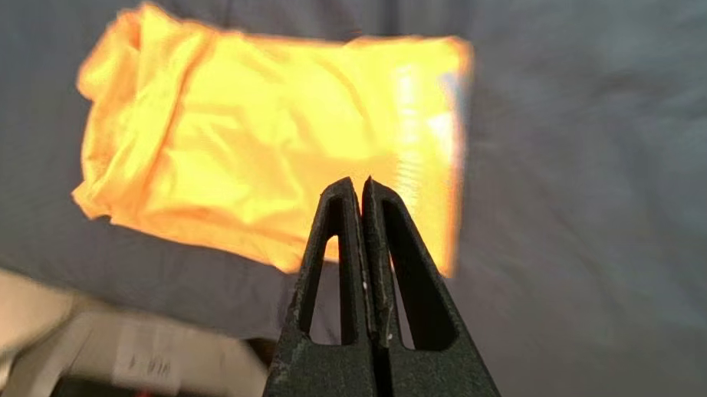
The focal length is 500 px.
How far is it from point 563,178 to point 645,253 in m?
0.081

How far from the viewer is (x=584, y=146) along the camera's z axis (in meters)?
0.413

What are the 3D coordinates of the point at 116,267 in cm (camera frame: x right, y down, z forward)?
(-20.3, 5.9, 40.7)

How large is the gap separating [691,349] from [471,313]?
6.15 inches

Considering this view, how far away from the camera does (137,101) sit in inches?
15.67

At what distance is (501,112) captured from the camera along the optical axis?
0.422 meters

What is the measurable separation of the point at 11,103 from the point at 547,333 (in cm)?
49.5

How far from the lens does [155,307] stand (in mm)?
418

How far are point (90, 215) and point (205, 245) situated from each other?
97 millimetres

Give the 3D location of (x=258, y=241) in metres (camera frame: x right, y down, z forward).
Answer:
(-0.076, 0.034, 0.387)

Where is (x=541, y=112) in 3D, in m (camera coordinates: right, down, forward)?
(0.154, -0.071, 0.422)

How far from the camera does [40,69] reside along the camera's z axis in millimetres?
437

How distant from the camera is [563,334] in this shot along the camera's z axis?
38.0 cm

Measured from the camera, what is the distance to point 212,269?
1.355 feet

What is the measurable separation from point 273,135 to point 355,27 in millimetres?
141

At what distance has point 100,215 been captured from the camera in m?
0.401

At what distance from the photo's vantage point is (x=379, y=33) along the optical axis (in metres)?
0.446

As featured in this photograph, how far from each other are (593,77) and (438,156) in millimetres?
162
